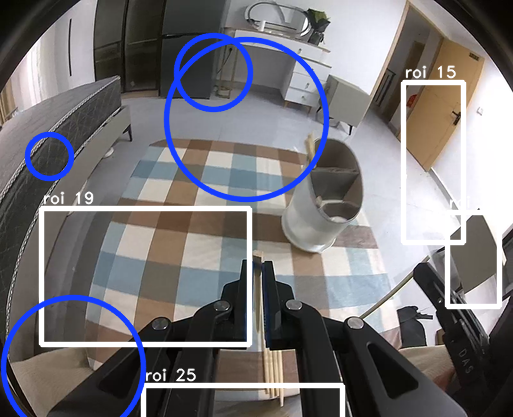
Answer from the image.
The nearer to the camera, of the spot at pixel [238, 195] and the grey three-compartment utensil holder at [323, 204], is the grey three-compartment utensil holder at [323, 204].
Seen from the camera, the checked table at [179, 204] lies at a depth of 36.4 cm.
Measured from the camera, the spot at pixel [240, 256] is 32.8 cm away.
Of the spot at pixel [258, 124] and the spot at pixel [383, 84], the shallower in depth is the spot at pixel [258, 124].
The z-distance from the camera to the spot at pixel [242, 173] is 45.2 cm.
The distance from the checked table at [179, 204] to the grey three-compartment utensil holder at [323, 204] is 26.2 cm.
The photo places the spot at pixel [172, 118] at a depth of 122.3 cm.
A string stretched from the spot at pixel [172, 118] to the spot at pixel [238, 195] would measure 121.3 cm.
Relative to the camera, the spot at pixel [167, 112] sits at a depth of 126.7 cm.
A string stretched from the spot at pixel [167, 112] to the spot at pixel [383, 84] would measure 410.1 cm.
